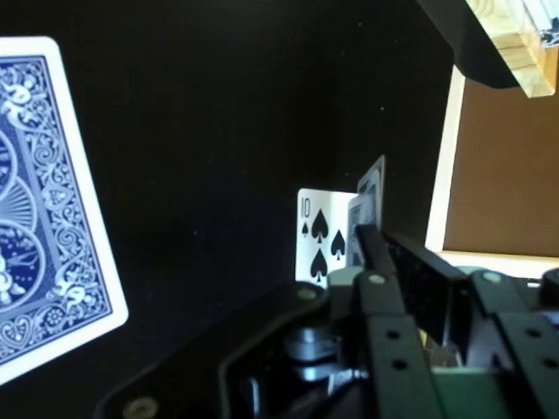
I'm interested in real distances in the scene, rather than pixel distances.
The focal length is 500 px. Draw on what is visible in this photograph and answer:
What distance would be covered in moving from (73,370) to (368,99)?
0.632 feet

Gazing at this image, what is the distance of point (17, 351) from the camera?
140 millimetres

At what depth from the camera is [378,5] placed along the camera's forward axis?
277 millimetres

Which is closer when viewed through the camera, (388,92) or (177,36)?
(177,36)

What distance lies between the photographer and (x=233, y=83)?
0.649ft

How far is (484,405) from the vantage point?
8.7 cm

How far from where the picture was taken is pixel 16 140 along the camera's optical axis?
0.140 meters

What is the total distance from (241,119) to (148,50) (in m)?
0.046

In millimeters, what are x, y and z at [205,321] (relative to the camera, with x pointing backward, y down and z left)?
(-186, 41, 27)

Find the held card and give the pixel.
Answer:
(373,181)

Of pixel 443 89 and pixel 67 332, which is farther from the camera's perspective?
pixel 443 89

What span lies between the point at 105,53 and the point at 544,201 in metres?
0.775

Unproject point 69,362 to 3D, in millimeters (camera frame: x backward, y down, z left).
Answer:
(-150, 45, 61)

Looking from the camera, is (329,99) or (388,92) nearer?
(329,99)

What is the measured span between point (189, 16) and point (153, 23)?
0.017m

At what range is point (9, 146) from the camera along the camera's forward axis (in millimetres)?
139

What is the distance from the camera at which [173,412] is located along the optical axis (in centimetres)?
8.5

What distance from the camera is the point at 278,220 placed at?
21.5 cm
